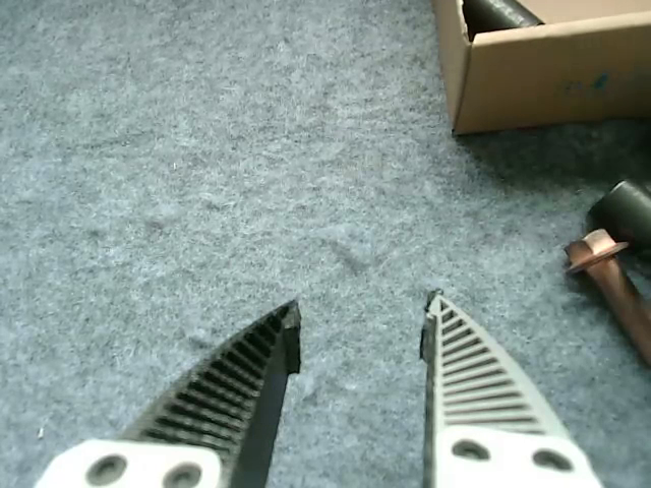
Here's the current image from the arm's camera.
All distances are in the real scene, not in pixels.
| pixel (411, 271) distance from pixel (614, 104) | 95 millimeters. |
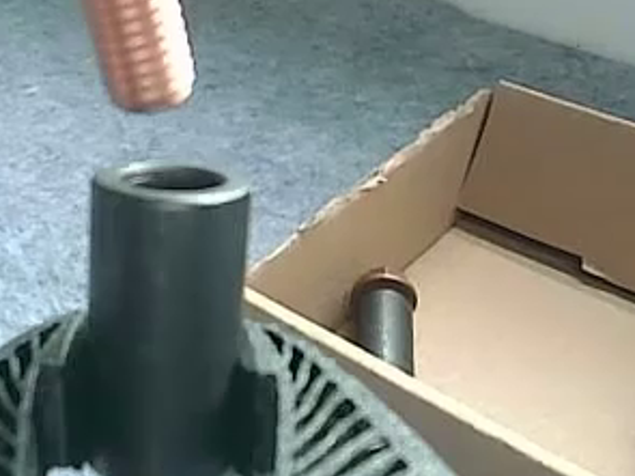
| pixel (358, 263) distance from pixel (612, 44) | 246 millimeters. |
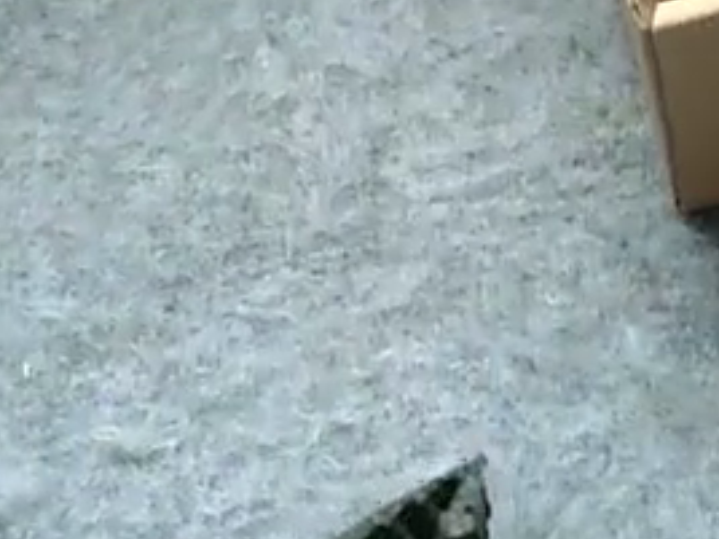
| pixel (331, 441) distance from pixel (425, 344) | 22 millimeters. |
